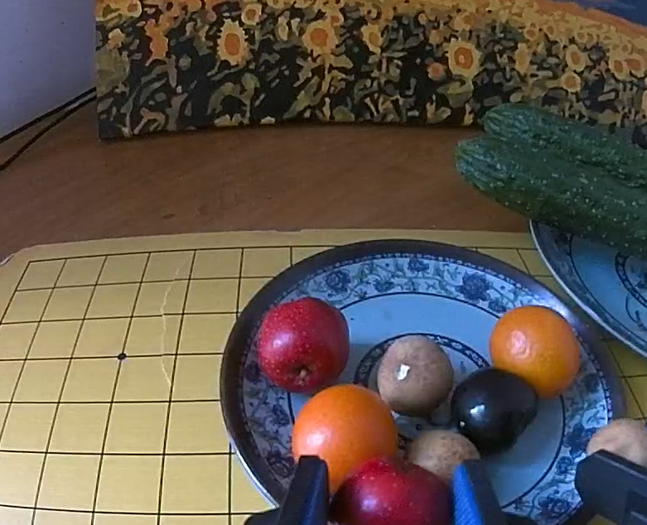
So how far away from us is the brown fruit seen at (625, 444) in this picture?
Approximately 119 millimeters.

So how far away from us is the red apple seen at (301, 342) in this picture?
Approximately 161 millimeters.

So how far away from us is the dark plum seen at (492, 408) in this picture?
Approximately 148 millimeters.

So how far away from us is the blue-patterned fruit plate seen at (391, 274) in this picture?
Approximately 224 millimeters.

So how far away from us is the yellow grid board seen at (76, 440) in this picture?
Approximately 162 millimeters.

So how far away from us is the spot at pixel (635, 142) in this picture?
Approximately 404 millimeters.

